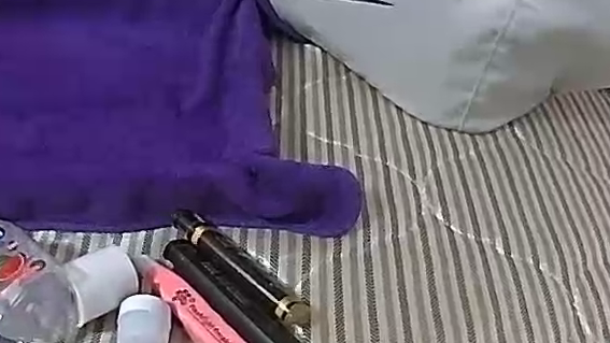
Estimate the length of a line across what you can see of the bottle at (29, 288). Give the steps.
Real size ≈ 4.0 cm
Edge pixels: (17, 338), (40, 249)
Size in pixels = √((40 - 17)² + (338 - 249)²) = 92 px
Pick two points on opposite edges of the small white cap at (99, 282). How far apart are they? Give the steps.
Real size ≈ 3.0 cm
Edge pixels: (74, 294), (134, 267)
Size in pixels = √((134 - 74)² + (294 - 267)²) = 66 px
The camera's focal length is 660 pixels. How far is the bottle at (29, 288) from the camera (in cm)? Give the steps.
Depth = focal length · real size / size in pixels = 660 · 4.0 / 92 = 28.7 cm
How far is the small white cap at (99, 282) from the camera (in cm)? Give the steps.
Depth = focal length · real size / size in pixels = 660 · 3.0 / 66 = 30.0 cm
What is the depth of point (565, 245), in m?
0.339
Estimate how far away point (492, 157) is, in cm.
39.1
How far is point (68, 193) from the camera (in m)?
0.322
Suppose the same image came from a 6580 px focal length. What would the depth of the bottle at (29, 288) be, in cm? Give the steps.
Depth = focal length · real size / size in pixels = 6580 · 4.0 / 92 = 286.1 cm
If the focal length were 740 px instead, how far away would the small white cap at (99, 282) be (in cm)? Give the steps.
Depth = focal length · real size / size in pixels = 740 · 3.0 / 66 = 33.6 cm
